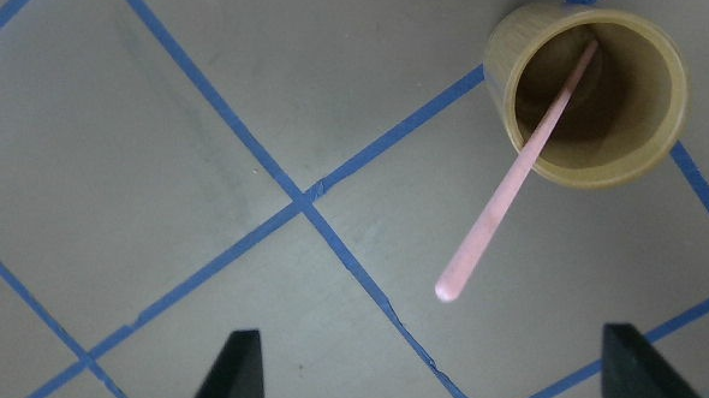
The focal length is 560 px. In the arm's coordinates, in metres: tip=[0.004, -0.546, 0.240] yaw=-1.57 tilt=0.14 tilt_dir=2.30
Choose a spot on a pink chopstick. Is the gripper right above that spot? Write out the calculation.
Pink chopstick: at (458, 272)
Spot straight below the gripper: (431, 286)
Offset right in the picture ≈ 0.009 m
Offset up in the picture ≈ 0.004 m
Picture right, in the arm's axes = (cos(yaw), sin(yaw)) = (cos(-1.57), sin(-1.57)) = (0.001, -1.000)
Picture up, in the arm's axes = (-sin(yaw), cos(yaw)) = (1.000, 0.001)
Move = offset right * picture right + offset up * picture up = 0.009 * (0.001, -1.000) + 0.004 * (1.000, 0.001) = (0.004, -0.009) m
Goal = tip + move = (0.004, -0.546) + (0.004, -0.009) = (0.008, -0.555) m
Length of the move = sqrt(0.004^2 + (-0.009)^2) = 0.010 m
Lined up (within 0.02 m)? 0.010 < 0.02, so yes
